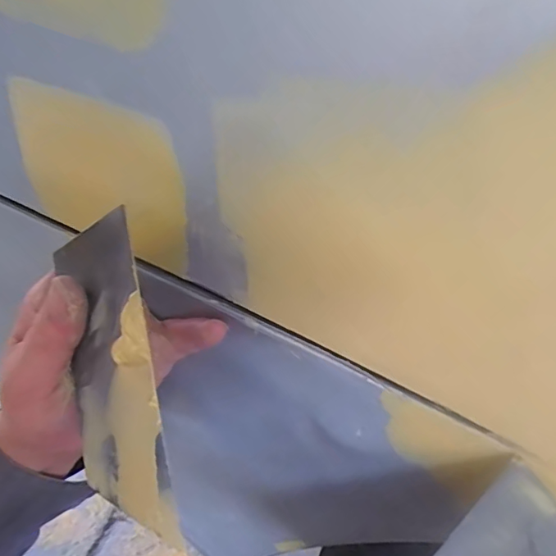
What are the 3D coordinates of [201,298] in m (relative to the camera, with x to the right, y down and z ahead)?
(-0.040, 0.011, 0.263)

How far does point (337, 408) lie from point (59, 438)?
0.480ft

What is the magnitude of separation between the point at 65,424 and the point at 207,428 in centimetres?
8.5

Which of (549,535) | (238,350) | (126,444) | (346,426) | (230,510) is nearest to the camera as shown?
(549,535)

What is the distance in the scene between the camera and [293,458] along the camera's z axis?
268mm

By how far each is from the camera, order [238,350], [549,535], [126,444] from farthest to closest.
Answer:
[238,350], [126,444], [549,535]

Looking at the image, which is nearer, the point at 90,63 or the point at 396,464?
the point at 396,464

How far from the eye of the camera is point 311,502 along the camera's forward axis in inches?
10.93

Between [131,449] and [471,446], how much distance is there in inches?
5.46

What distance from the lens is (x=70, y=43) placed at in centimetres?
25.4

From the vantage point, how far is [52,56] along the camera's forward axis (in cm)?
26.1

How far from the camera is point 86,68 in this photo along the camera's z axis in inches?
11.29

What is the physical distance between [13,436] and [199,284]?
0.393 feet

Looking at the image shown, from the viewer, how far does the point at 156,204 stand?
1.167 ft

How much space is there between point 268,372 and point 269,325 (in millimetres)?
25

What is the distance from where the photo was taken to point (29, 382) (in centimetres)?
23.4

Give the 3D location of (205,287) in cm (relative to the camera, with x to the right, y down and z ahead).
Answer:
(-3.7, 0.5, 25.8)

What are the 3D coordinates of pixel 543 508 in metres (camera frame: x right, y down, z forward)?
(0.095, 0.083, 0.178)

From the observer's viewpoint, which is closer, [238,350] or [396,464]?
[396,464]

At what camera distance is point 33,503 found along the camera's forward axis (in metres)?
0.302

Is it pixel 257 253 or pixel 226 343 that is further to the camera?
pixel 226 343

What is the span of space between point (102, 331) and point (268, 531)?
18.5cm

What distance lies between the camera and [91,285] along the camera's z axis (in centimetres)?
22.4
